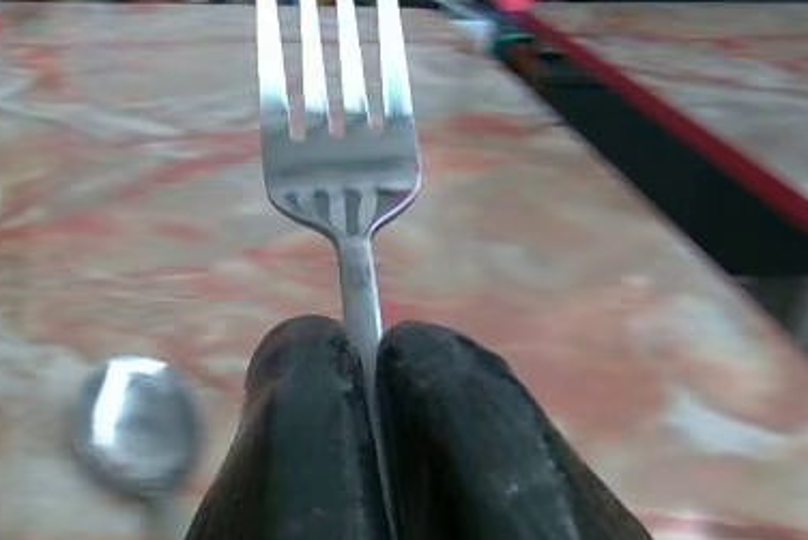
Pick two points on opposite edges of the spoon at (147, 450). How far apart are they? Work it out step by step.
Real span ≈ 3.9 cm
Edge pixels: (73, 436), (193, 460)
Span in pixels = √((193 − 73)² + (460 − 436)²) = 122 px
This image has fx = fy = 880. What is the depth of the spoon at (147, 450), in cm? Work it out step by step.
Depth = focal length × real span / span in pixels = 880 × 3.9 / 122 = 28.1 cm
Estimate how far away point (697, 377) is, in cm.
33.5
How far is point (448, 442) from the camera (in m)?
0.071
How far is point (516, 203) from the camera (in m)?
0.471
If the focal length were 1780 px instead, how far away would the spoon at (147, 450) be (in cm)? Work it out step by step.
Depth = focal length × real span / span in pixels = 1780 × 3.9 / 122 = 56.9 cm
